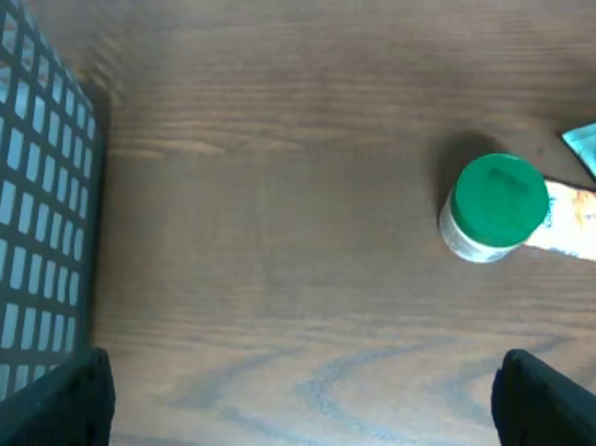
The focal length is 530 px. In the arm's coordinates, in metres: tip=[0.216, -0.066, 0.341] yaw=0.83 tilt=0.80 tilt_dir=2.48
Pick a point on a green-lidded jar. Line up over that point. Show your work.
Green-lidded jar: pixel (498, 201)
Going straight down, the gripper lands at: (332, 380)
Offset right in the image ≈ 0.119 m
Offset up in the image ≈ 0.121 m
Image right, in the arm's axes = (cos(yaw), sin(yaw)) = (cos(0.83), sin(0.83)) = (0.675, 0.738)
Image up, in the arm's axes = (-sin(yaw), cos(yaw)) = (-0.738, 0.675)
Move = offset right × image right + offset up × image up = 0.119 × (0.675, 0.738) + 0.121 × (-0.738, 0.675) = (-0.009, 0.169) m
New position = tip + move = (0.216, -0.066) + (-0.009, 0.169) = (0.207, 0.103) m
Length of the move = √((-0.009)² + 0.169²) = 0.169 m
Lined up already (within 0.02 m)? 0.169 ≥ 0.02, so no
